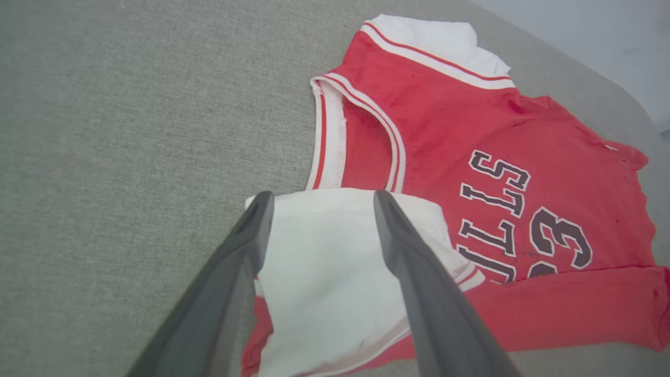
* **the spot at pixel (x=327, y=323) depth from viewpoint:** 14.7 cm.
* **the spot at pixel (x=213, y=303) depth from viewpoint:** 6.1 cm.
* **the spot at pixel (x=545, y=296) depth from viewpoint:** 21.1 cm.
* **the spot at pixel (x=595, y=189) depth from viewpoint:** 27.6 cm.
* **the spot at pixel (x=71, y=231) depth from viewpoint:** 12.9 cm.
* **the spot at pixel (x=608, y=101) depth from viewpoint:** 38.3 cm.
